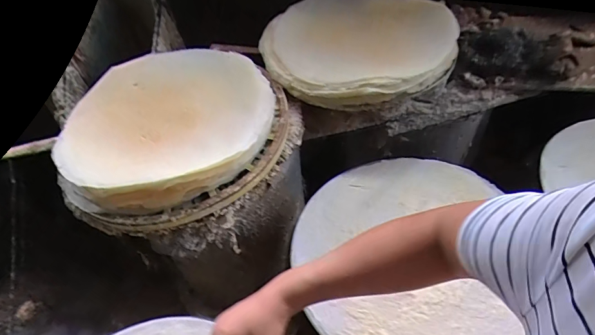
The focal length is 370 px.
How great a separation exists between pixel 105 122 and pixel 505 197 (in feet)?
2.023

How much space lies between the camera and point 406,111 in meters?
0.753

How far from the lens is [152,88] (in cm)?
70.3

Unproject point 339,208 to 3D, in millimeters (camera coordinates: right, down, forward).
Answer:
(69, 68, 619)

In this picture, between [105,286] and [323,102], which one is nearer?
[323,102]

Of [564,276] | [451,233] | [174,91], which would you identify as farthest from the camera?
[174,91]

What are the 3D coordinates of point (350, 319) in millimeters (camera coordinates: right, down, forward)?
(71, 203, 502)

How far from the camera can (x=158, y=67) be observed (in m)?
0.732

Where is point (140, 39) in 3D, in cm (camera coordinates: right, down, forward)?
(-48.8, -39.6, 116.1)

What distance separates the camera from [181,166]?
546mm

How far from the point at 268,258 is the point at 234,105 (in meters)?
0.359

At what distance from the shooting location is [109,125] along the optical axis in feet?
2.106

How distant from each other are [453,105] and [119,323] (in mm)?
1351

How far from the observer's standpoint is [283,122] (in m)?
0.635

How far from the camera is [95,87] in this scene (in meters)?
0.708

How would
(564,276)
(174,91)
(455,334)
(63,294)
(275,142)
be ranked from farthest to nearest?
(63,294) > (174,91) > (275,142) > (455,334) > (564,276)

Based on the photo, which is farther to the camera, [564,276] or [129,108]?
[129,108]

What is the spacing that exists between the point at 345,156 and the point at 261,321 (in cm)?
57.3

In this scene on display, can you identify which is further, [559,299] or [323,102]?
[323,102]

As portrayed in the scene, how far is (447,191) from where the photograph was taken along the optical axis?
0.617 meters

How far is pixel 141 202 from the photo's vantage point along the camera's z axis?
1.784ft

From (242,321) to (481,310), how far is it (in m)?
0.311

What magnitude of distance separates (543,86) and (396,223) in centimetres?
56.0
